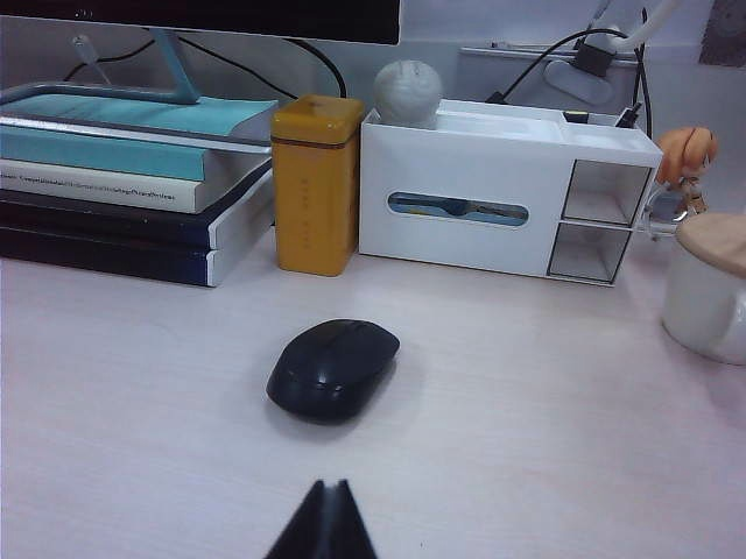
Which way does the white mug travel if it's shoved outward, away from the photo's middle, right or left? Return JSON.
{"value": "right"}
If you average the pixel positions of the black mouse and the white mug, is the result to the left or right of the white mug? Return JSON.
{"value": "left"}
